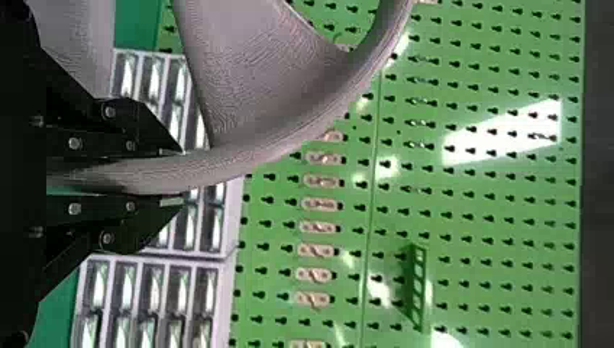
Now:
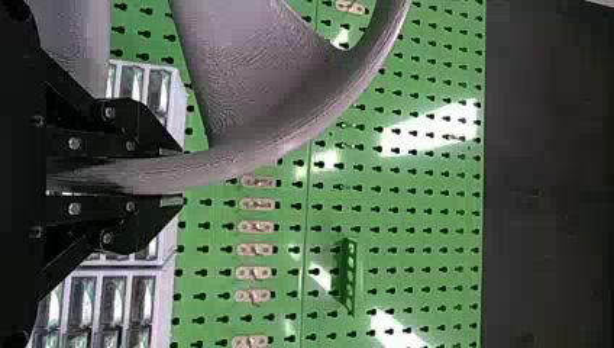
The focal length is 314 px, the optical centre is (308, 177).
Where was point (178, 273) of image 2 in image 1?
[239, 269]
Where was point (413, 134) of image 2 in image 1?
[492, 132]
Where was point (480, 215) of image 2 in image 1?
[575, 227]
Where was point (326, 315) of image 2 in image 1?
[389, 327]
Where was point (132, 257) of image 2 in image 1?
[197, 248]
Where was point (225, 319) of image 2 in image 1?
[283, 321]
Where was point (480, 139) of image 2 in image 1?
[575, 139]
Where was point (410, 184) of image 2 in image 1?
[488, 189]
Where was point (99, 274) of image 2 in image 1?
[166, 263]
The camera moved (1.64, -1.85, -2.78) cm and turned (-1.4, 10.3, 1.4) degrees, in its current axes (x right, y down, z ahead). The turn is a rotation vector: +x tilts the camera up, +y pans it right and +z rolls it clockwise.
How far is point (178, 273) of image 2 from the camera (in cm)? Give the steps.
Match in image 1: (239, 269)
Lens distortion: small
With the camera's turn undone = (239, 269) rotated by (1.4, -10.3, -1.4) degrees = (180, 268)
Shift in y = 268 - 273 = -5 px, too small to triangulate
Depth by eye: about 64.9 cm
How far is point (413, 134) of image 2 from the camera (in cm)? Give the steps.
Match in image 1: (492, 132)
Lens distortion: small
With the camera's turn undone = (492, 132) rotated by (1.4, -10.3, -1.4) degrees = (422, 125)
Shift in x = 422 - 413 = 9 px, too small to triangulate
Depth by eye: about 80.4 cm
